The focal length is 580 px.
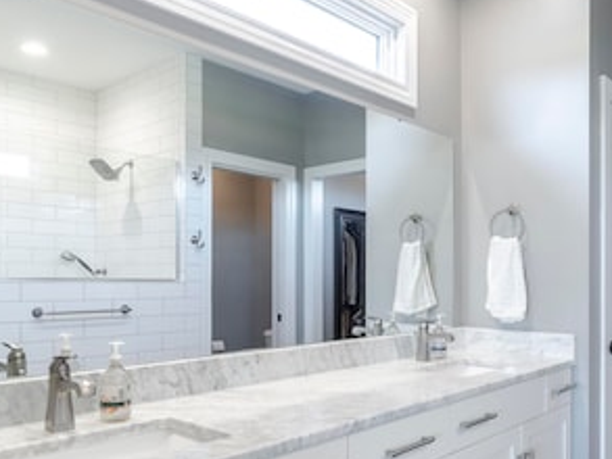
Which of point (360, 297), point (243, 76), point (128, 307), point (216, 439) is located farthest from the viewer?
point (360, 297)

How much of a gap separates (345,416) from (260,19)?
1.30 m

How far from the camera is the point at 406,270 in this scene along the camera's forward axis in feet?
8.33

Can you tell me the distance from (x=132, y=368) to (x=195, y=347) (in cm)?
21

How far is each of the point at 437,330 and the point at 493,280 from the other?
0.36 meters

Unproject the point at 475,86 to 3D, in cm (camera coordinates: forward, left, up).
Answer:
(277, -83, 68)

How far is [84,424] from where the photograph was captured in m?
1.41

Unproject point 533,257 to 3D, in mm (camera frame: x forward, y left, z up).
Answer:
(2474, -1024, -129)

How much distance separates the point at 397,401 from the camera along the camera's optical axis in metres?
1.56

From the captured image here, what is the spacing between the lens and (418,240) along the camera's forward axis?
2591 mm

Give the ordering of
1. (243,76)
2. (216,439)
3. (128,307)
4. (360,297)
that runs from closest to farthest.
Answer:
(216,439), (128,307), (243,76), (360,297)

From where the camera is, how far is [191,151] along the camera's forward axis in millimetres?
1840

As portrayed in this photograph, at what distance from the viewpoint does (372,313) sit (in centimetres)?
240

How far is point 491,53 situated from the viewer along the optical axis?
2721 millimetres

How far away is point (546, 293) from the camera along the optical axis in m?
2.42

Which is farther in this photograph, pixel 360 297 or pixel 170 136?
pixel 360 297

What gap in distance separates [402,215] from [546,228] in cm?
63

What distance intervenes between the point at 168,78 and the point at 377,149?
0.94 metres

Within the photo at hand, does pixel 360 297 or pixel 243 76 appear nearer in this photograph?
pixel 243 76

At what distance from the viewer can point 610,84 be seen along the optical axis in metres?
2.49

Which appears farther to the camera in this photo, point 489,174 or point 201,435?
point 489,174

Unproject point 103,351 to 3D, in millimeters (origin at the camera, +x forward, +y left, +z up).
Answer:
(1603, 530, -335)

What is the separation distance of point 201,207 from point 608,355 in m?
1.87
